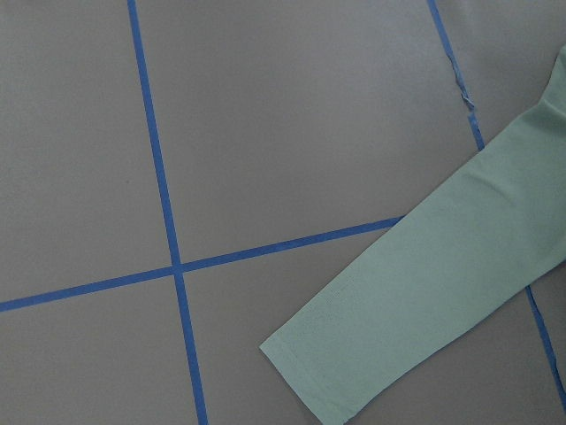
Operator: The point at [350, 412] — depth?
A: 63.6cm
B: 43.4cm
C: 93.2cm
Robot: B
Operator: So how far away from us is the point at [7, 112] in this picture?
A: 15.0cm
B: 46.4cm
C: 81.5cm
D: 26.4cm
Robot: B
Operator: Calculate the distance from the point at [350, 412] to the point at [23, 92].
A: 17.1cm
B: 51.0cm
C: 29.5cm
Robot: B
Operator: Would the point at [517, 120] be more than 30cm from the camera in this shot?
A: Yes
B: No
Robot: A
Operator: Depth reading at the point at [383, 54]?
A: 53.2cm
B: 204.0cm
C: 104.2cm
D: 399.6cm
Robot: A
